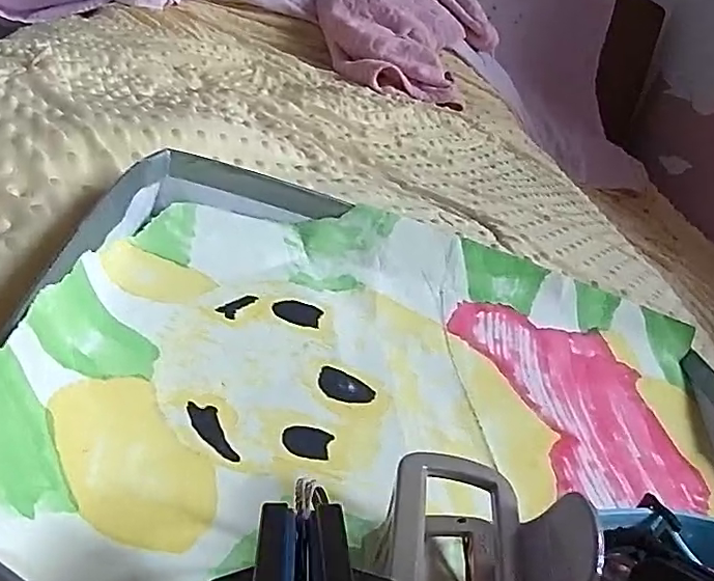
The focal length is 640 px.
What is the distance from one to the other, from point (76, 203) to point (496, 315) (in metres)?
0.213

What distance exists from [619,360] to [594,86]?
4.775 feet

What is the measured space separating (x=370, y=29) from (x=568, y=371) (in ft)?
2.771

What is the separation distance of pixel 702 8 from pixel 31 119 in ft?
5.859

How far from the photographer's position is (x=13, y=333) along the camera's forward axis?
0.135m

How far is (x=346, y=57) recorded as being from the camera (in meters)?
1.009

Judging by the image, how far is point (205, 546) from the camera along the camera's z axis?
0.145 meters

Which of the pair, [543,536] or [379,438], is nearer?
[543,536]

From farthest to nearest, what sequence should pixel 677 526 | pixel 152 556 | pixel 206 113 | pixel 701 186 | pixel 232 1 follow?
pixel 701 186 > pixel 232 1 > pixel 206 113 > pixel 677 526 > pixel 152 556

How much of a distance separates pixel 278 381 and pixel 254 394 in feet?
0.046

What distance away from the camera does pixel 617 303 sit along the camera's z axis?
363mm

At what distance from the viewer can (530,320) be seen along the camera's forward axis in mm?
338

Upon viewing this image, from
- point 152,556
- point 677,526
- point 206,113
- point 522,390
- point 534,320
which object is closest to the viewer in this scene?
point 152,556

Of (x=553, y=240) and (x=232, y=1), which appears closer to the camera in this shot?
(x=553, y=240)

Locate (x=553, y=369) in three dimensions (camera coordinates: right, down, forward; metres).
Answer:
(0.103, 0.039, 0.320)

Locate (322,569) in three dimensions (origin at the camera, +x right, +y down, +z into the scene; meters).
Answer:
(-0.005, 0.046, 0.098)

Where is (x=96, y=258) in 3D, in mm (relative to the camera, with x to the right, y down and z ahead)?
(-91, -12, 212)

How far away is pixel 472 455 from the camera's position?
22.9 centimetres

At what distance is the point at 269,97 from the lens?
62.9 cm

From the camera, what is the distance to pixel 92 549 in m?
0.125

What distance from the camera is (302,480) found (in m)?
0.176

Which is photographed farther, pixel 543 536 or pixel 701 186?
pixel 701 186

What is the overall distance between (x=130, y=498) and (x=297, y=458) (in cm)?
5.9
